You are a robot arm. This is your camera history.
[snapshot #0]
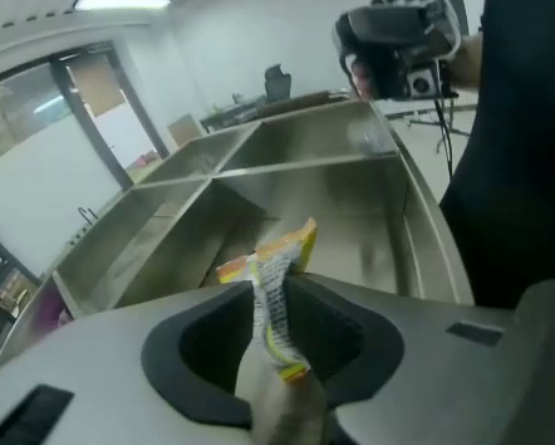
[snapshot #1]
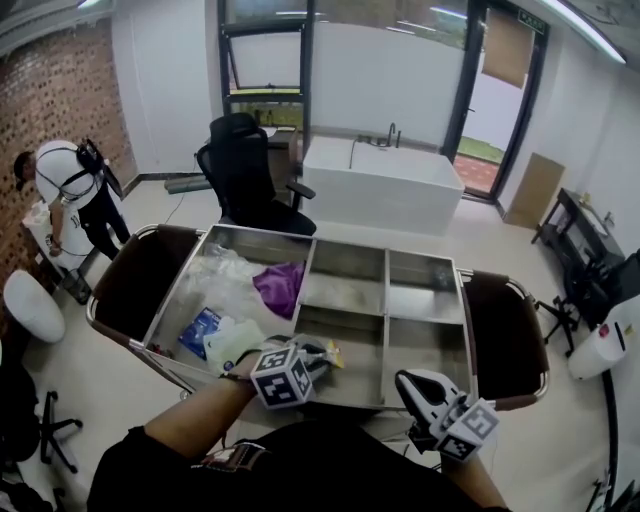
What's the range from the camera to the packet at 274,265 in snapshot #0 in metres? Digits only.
0.108

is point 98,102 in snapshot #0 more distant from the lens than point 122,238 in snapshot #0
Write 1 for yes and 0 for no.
1

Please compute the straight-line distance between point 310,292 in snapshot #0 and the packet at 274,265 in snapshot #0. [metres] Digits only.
0.031

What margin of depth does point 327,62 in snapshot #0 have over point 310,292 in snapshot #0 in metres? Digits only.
1.856

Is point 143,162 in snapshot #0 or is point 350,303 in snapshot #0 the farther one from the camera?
point 143,162 in snapshot #0

